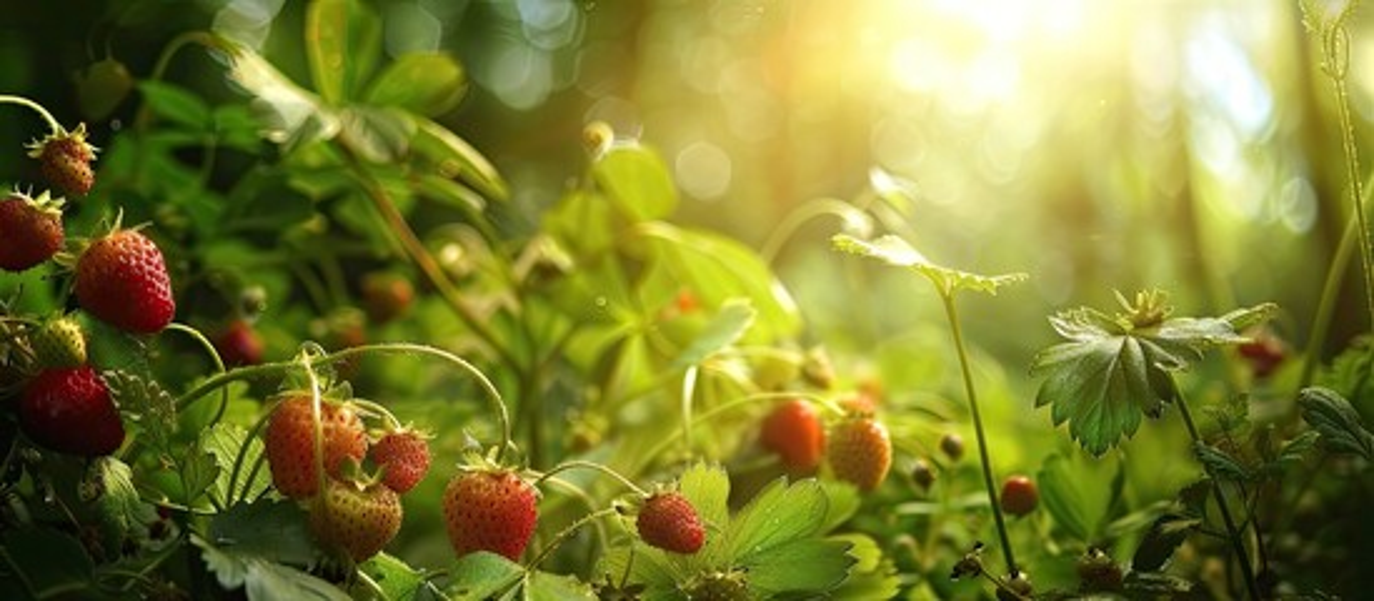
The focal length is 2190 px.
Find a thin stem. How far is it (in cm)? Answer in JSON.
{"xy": [979, 429], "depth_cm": 35.9}
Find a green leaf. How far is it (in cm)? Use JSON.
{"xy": [1122, 366], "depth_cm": 33.0}
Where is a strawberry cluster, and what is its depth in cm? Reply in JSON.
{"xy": [344, 477], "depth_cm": 31.3}
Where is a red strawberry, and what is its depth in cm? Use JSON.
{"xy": [71, 411], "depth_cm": 31.1}
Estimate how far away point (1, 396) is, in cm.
31.6
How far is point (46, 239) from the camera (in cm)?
32.3
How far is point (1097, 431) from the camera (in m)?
0.329
